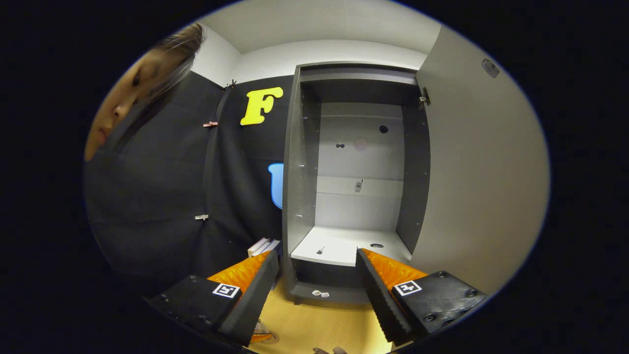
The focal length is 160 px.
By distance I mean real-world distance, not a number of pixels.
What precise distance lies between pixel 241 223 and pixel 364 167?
0.825 m

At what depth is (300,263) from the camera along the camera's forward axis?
1.460 ft

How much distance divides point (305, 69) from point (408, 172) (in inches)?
19.81

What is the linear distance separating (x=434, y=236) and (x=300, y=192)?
364 millimetres

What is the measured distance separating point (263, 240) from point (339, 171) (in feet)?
1.490

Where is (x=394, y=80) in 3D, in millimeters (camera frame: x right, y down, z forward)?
(212, -305, 304)

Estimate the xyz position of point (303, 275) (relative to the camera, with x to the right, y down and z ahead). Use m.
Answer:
(-0.043, 0.378, 0.467)

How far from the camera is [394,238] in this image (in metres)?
0.484

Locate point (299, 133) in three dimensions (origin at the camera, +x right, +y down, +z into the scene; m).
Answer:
(-0.045, -0.144, 0.408)

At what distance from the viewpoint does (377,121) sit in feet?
1.862

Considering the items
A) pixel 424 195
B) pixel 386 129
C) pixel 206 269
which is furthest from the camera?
pixel 206 269

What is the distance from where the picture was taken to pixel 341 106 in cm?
59.5

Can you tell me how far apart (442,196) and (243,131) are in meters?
1.011

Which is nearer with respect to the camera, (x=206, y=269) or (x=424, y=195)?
(x=424, y=195)

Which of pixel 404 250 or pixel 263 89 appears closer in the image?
pixel 404 250

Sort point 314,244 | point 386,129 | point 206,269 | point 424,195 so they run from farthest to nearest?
point 206,269 > point 386,129 > point 314,244 > point 424,195

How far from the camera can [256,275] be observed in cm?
9.4

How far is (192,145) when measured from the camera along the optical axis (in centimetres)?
75.2

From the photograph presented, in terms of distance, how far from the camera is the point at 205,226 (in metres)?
0.848

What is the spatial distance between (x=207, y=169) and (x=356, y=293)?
111.1cm

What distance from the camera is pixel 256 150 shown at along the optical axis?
2.809 ft

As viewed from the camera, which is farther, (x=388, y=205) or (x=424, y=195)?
(x=388, y=205)

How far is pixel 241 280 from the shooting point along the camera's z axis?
8.4 centimetres
